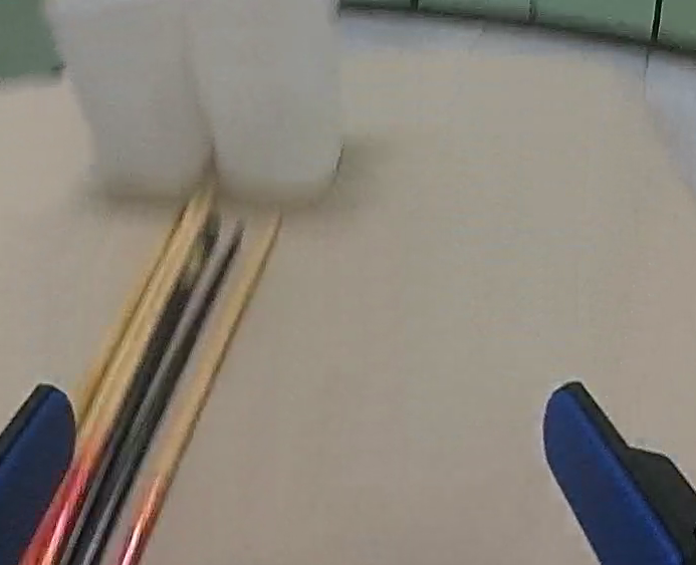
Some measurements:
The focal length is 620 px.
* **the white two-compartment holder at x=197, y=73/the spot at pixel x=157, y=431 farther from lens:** white two-compartment holder at x=197, y=73
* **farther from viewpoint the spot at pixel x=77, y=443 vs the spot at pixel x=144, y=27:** spot at pixel x=144, y=27
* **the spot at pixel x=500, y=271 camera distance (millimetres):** 268
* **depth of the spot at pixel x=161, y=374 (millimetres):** 239
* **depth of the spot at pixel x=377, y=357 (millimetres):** 239
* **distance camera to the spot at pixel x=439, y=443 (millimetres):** 210
